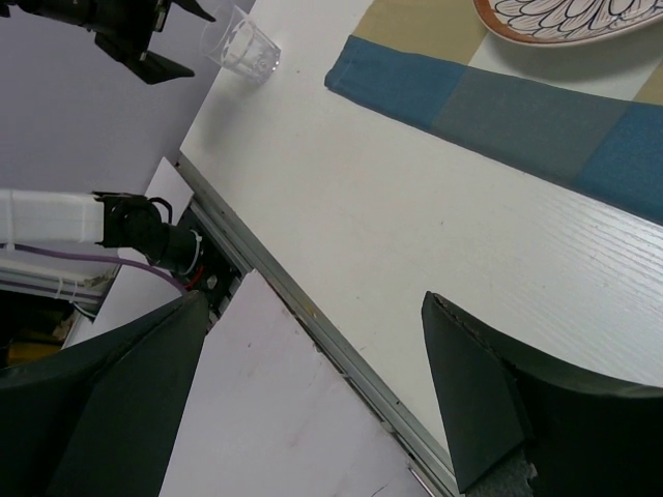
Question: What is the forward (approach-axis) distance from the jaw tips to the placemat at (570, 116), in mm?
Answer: 172 mm

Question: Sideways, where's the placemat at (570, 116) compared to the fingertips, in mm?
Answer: 172 mm to the right

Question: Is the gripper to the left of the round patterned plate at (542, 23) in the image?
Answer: Yes

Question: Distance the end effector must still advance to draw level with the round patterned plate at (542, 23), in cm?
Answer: 24.9 cm

